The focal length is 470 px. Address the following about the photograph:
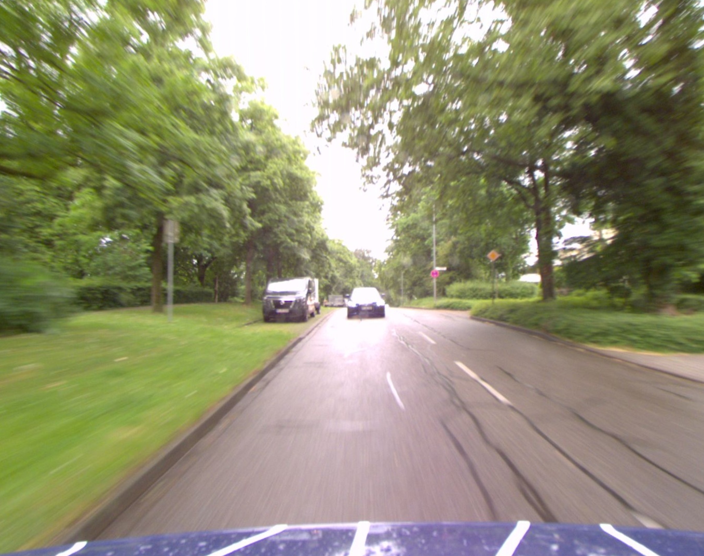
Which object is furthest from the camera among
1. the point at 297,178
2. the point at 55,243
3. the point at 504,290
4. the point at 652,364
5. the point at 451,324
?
the point at 504,290

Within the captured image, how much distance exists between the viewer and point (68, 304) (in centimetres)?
857

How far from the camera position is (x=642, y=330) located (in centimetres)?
1087

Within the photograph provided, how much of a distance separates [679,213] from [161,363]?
13.2 metres

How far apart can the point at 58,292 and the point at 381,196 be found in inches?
467

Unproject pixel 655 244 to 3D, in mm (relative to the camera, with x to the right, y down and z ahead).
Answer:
(8143, -874, 12418)

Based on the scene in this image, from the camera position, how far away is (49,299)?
26.9 feet

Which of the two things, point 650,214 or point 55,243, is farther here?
point 55,243

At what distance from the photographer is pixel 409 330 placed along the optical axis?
16013 millimetres

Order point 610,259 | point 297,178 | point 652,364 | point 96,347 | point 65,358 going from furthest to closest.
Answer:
point 297,178 > point 610,259 > point 652,364 > point 96,347 > point 65,358

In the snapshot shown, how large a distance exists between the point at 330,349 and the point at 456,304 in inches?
924

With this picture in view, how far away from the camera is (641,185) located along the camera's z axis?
1293cm

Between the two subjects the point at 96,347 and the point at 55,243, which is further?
the point at 55,243

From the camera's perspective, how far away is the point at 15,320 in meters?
7.56

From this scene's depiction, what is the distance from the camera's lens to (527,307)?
58.5ft

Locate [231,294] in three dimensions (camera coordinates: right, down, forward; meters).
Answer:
(-15.32, 2.09, 61.43)

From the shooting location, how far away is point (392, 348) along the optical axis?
457 inches

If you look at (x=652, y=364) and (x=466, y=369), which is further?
(x=652, y=364)

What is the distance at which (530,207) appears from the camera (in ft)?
71.0

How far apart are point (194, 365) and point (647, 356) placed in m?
9.47

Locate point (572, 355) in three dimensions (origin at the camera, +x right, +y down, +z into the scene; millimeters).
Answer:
(5160, 1809, 10801)

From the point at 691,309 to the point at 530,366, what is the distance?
9.57 meters

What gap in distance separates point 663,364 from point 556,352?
2310 mm
